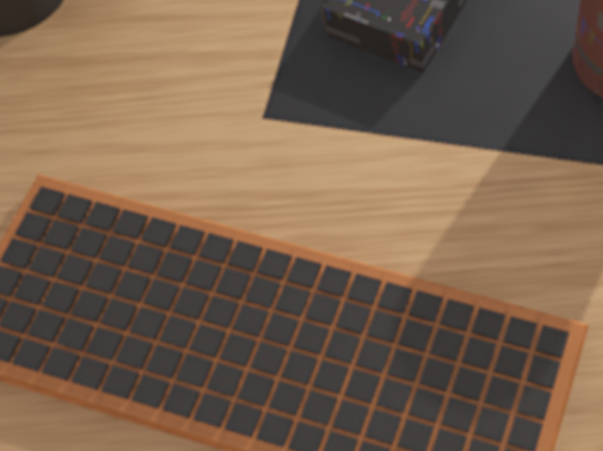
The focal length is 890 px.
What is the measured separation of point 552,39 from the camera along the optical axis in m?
0.607

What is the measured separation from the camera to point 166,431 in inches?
20.25

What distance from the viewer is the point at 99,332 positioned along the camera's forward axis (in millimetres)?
541

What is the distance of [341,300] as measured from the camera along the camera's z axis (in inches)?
20.72
